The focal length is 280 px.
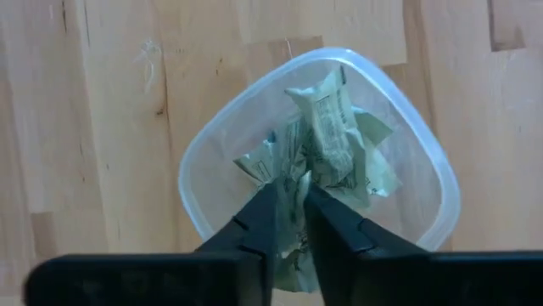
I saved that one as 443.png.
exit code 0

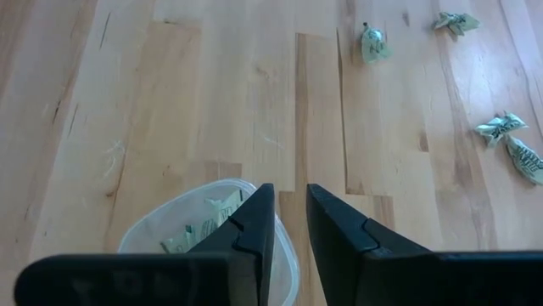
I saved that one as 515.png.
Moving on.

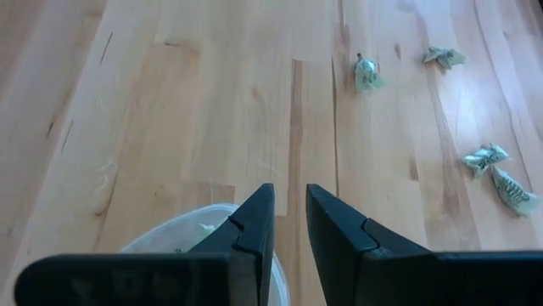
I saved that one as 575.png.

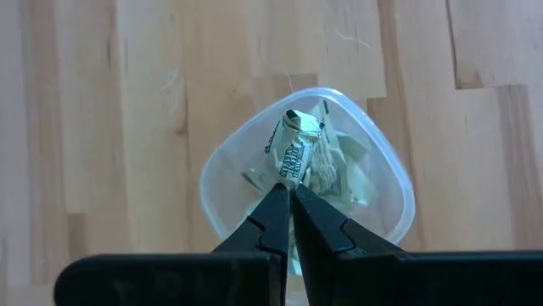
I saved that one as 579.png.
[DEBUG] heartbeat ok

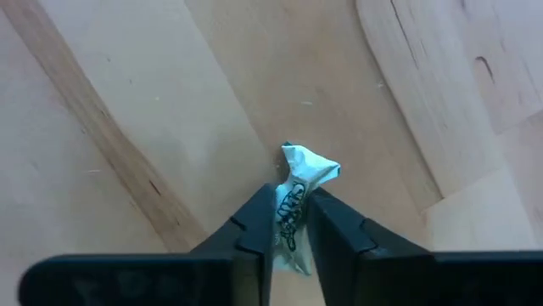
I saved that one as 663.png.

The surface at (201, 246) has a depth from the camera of 0.062 m.
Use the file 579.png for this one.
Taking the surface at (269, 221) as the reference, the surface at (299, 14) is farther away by 0.109 m.
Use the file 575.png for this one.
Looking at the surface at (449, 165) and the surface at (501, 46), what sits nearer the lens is the surface at (449, 165).
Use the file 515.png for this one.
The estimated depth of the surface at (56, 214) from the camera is 0.184 m.
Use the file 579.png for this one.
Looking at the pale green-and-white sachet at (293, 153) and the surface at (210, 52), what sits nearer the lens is the pale green-and-white sachet at (293, 153).
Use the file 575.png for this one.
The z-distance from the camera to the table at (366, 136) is 0.267 m.
